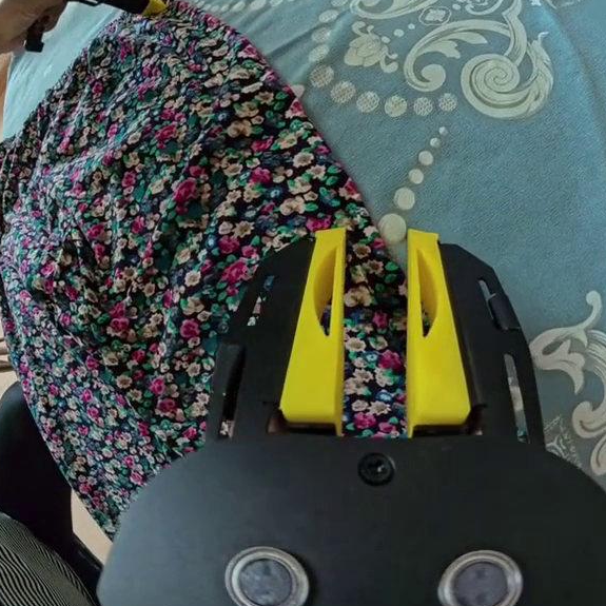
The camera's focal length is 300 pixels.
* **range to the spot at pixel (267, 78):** 0.167 m.
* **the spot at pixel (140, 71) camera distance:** 0.190 m.
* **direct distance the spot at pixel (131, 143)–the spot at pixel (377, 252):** 0.196 m.
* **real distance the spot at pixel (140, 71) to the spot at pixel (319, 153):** 0.190 m.
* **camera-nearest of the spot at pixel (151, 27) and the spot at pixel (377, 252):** The spot at pixel (377, 252).
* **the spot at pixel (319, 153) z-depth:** 0.161 m.
